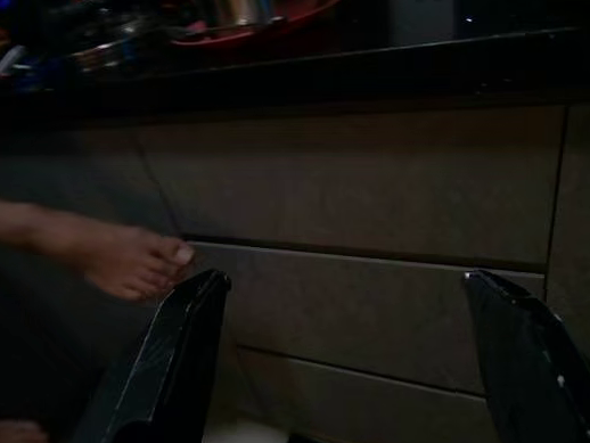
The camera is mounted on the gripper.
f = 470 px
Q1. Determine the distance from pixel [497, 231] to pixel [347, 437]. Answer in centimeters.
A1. 58.2 centimetres

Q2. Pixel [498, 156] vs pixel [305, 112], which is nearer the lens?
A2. pixel [498, 156]

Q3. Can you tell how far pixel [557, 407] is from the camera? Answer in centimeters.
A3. 6.9 centimetres

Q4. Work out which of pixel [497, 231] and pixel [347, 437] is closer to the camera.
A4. pixel [497, 231]

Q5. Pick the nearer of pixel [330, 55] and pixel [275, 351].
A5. pixel [330, 55]

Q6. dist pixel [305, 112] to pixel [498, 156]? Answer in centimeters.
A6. 18.9 centimetres

